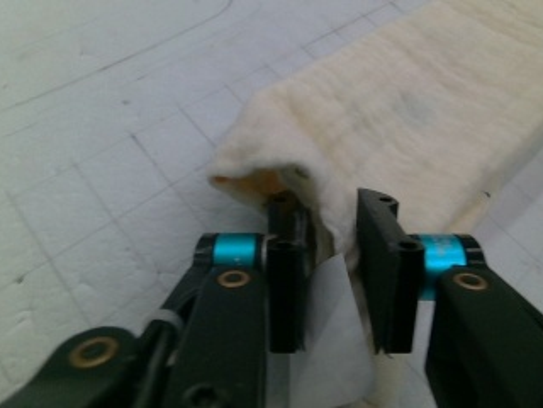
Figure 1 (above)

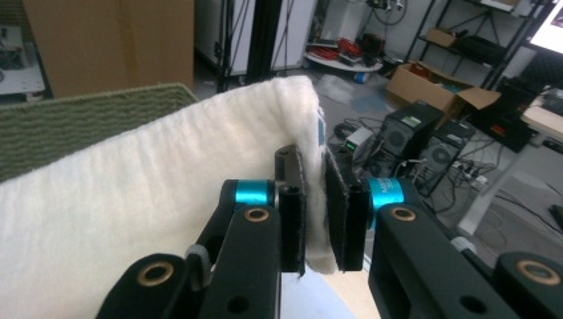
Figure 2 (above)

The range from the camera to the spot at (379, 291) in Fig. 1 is seventy-eight millimetres.
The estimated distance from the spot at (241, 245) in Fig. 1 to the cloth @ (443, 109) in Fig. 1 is ninety millimetres.
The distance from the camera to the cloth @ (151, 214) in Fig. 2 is one hundred sixty-seven millimetres.
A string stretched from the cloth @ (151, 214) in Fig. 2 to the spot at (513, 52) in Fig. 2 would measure two thousand nine hundred forty-five millimetres.
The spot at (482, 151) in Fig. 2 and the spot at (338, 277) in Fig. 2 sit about two thousand two hundred sixty-one millimetres from each other.
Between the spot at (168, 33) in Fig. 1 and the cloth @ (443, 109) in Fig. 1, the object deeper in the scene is the spot at (168, 33) in Fig. 1.
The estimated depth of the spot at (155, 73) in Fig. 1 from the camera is one hundred forty-three millimetres.
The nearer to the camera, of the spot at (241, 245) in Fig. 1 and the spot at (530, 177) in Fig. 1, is the spot at (241, 245) in Fig. 1.
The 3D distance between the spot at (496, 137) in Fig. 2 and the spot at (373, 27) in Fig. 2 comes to one thousand five hundred sixty millimetres.
